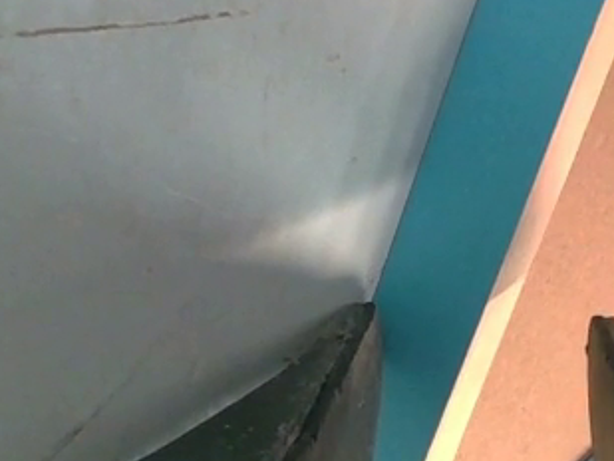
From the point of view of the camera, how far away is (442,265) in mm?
141

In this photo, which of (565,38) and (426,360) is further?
(426,360)

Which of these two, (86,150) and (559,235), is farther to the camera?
(559,235)

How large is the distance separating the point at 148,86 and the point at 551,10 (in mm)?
65

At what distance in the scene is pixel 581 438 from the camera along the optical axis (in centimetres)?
31.6

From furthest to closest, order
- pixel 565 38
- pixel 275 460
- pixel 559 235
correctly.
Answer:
pixel 559 235 → pixel 565 38 → pixel 275 460

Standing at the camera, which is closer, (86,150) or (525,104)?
(86,150)

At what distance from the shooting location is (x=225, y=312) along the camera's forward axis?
0.396ft

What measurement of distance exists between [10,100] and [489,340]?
3.55 inches

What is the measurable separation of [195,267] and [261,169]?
1.5 cm

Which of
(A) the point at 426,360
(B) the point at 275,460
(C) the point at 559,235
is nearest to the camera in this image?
(B) the point at 275,460

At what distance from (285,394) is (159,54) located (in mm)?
41

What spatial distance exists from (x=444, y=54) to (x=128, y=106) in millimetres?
58

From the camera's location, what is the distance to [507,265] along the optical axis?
13.6cm

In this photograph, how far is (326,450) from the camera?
9.0cm

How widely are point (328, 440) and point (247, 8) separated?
0.156 ft

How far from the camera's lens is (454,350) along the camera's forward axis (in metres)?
0.141

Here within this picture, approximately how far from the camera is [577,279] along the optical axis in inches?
8.77

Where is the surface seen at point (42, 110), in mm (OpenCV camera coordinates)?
(-23, -11, 85)

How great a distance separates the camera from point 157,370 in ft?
0.378

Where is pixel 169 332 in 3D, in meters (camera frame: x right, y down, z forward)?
(-0.016, 0.013, 0.114)

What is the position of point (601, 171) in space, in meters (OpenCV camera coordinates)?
(0.071, -0.014, 0.197)

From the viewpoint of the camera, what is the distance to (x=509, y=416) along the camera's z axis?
0.226 m
